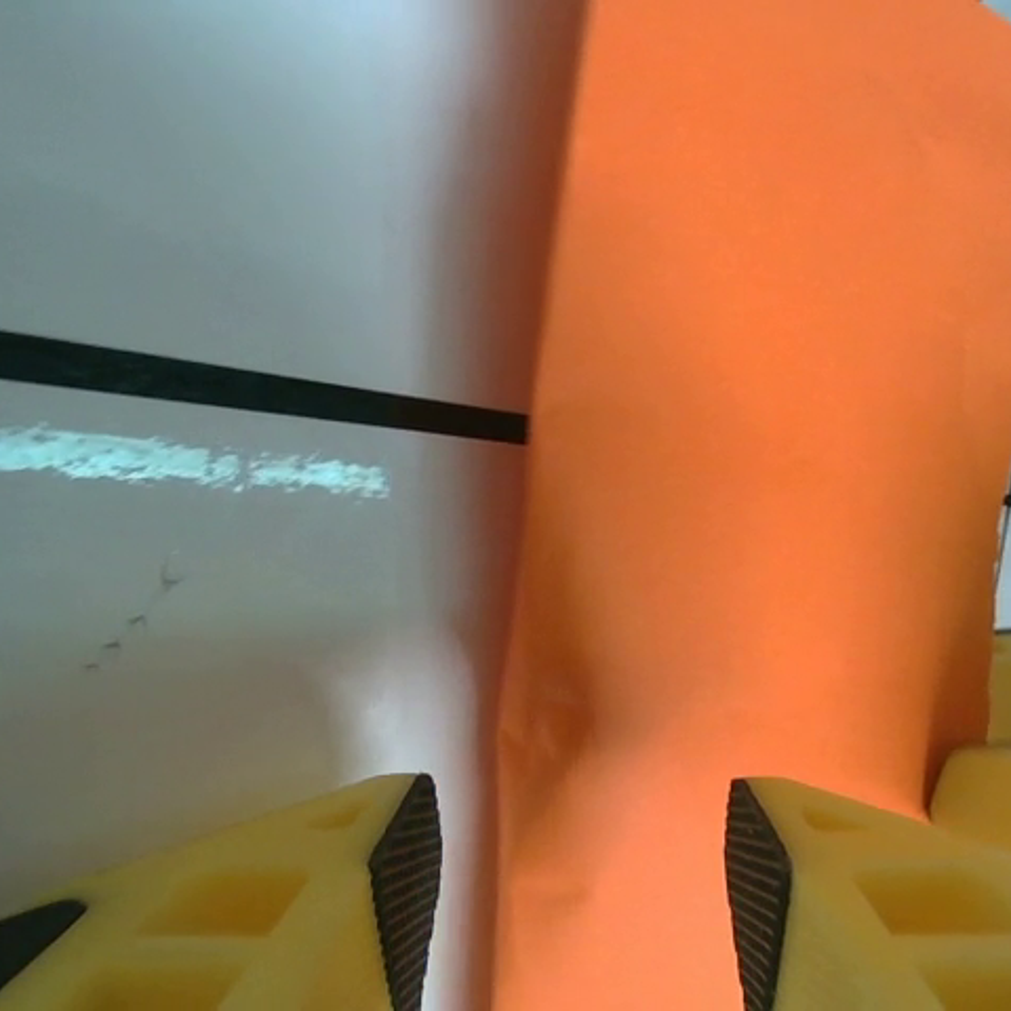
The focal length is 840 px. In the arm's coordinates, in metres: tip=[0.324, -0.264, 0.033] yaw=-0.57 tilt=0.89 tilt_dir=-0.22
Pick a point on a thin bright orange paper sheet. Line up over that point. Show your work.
Thin bright orange paper sheet: pixel (746, 146)
Going straight down, the gripper lands at: (444, 748)
Gap right in the picture ~ 0.043 m
Gap up in the picture ~ 0.080 m
Picture right, in the arm's axes = (cos(yaw), sin(yaw)) = (cos(-0.57), sin(-0.57)) = (0.842, -0.540)
Picture up, in the arm's axes = (-sin(yaw), cos(yaw)) = (0.540, 0.842)
Move = gap right * picture right + gap up * picture up = 0.043 * (0.842, -0.540) + 0.080 * (0.540, 0.842) = (0.079, 0.044) m
New position = tip + move = (0.324, -0.264) + (0.079, 0.044) = (0.403, -0.220) m
Length of the move = sqrt(0.079**2 + 0.044**2) = 0.090 m
Already lined up (within 0.02 m)? 0.090 >= 0.02, so no
